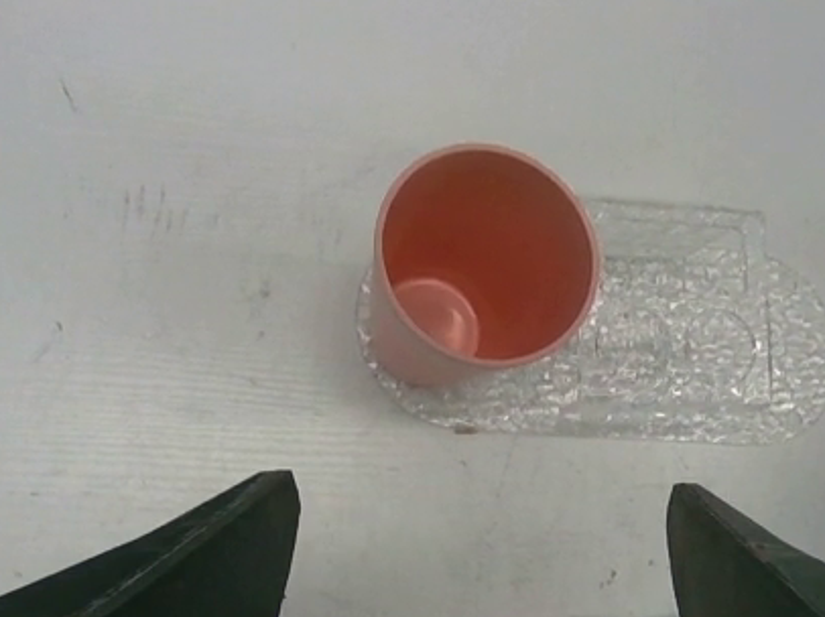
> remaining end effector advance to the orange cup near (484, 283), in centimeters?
22
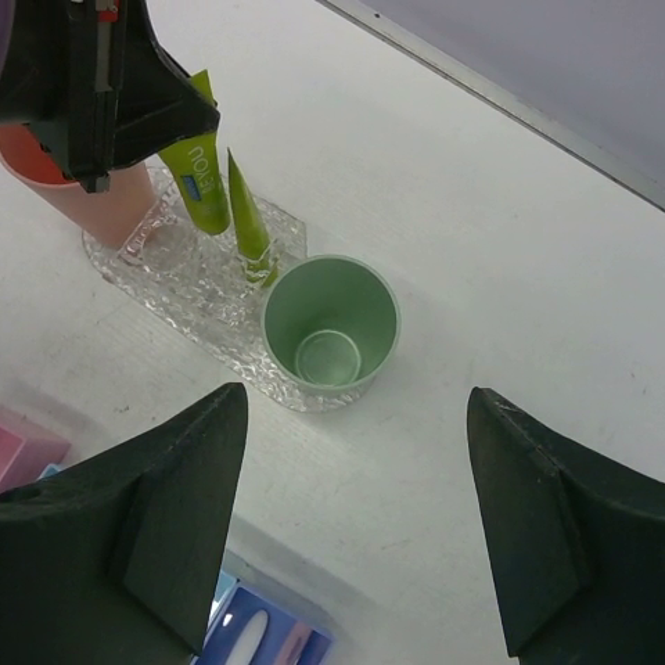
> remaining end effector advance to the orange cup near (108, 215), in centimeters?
24
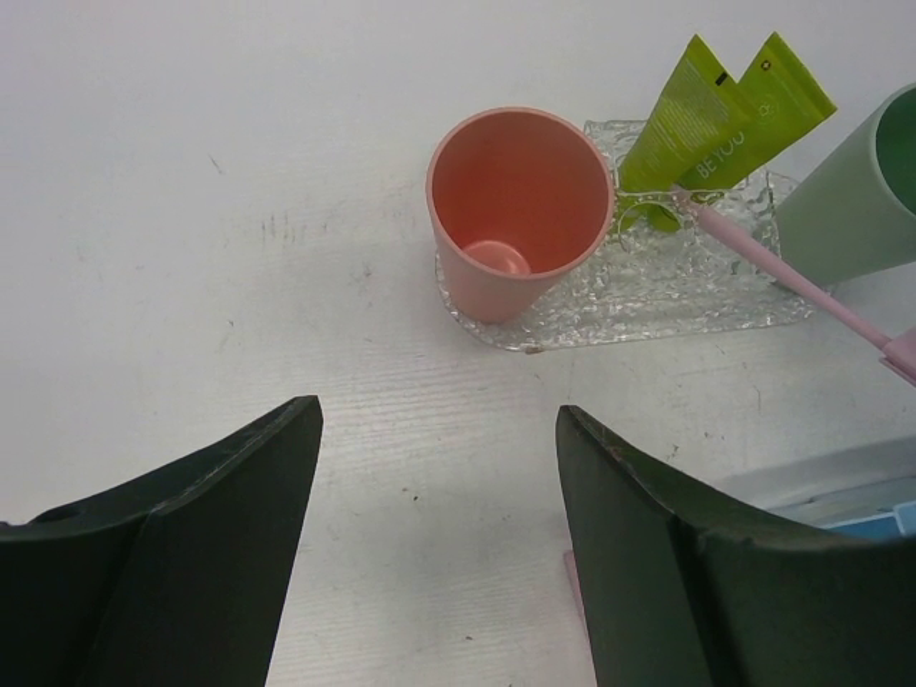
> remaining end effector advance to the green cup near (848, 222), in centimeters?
17
